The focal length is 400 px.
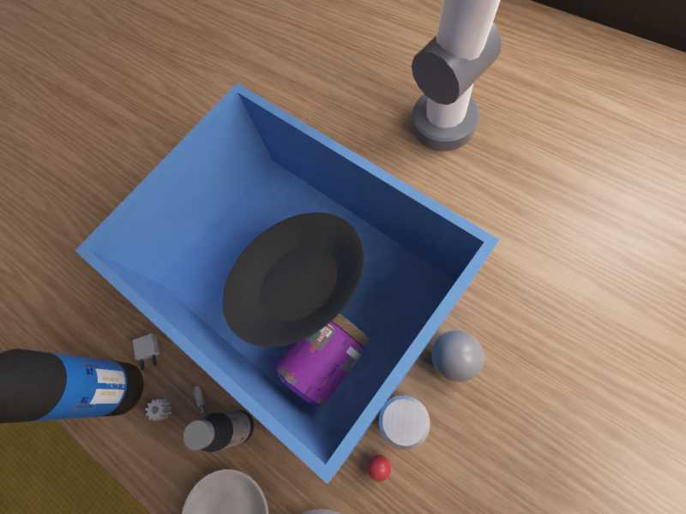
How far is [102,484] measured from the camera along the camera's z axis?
1.221 m

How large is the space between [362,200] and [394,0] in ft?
1.597

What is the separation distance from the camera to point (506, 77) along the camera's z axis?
2.297 feet

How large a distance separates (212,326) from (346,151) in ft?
1.100

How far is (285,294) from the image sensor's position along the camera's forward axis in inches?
20.24

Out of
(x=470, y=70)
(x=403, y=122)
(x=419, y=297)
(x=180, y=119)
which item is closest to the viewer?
(x=470, y=70)

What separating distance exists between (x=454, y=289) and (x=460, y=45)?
11.86 inches

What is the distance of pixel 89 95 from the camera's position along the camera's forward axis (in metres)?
0.805

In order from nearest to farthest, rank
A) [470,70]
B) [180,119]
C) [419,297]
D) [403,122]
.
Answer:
1. [470,70]
2. [419,297]
3. [403,122]
4. [180,119]

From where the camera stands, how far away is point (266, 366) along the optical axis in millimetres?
582

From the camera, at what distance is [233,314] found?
50.5cm

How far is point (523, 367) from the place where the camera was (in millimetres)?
543

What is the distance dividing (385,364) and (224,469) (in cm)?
25.2

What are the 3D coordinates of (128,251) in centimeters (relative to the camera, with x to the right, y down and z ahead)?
(-29.2, -0.8, 54.5)

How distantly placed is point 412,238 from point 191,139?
326 millimetres

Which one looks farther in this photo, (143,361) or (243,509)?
(143,361)

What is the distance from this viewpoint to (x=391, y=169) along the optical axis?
0.667 m

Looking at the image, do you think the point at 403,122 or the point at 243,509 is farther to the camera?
the point at 403,122

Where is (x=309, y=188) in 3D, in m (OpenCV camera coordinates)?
(-0.055, -0.116, 0.671)

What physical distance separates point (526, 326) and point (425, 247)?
0.180 meters

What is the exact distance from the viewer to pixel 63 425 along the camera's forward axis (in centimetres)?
59.2

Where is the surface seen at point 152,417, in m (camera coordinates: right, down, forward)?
(-0.266, 0.224, 0.558)
